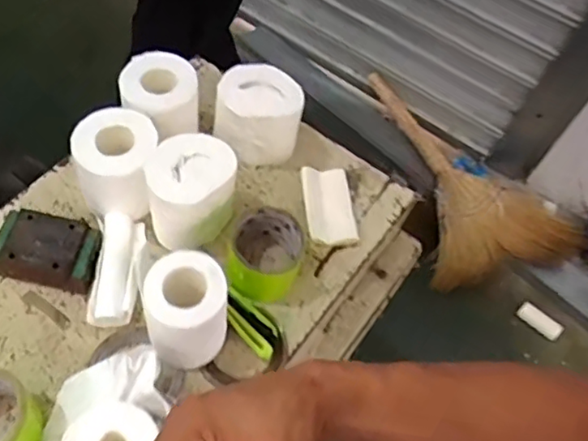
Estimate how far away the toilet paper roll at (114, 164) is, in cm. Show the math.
Opposite edges: (114, 107), (114, 212)
True size ≈ 12.4 cm
Apparent size = 212 - 107 = 105 px
Focal length ≈ 610 px
Depth = focal length × true size / apparent size = 610 × 12.4 / 105 = 72.0 cm
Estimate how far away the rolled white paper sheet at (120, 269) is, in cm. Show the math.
Opposite edges: (127, 215), (107, 327)
True size ≈ 13.0 cm
Apparent size = √((127 - 107)² + (327 - 215)²) = 114 px
Depth = focal length × true size / apparent size = 610 × 13.0 / 114 = 69.6 cm
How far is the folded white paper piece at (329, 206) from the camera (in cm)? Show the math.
Opposite edges: (324, 170), (335, 246)
True size ≈ 9.7 cm
Apparent size = √((335 - 324)² + (246 - 170)²) = 77 px
Depth = focal length × true size / apparent size = 610 × 9.7 / 77 = 76.8 cm
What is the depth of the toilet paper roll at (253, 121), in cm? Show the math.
Opposite edges: (258, 63), (258, 166)
True size ≈ 13.0 cm
Apparent size = 166 - 63 = 103 px
Depth = focal length × true size / apparent size = 610 × 13.0 / 103 = 77.0 cm
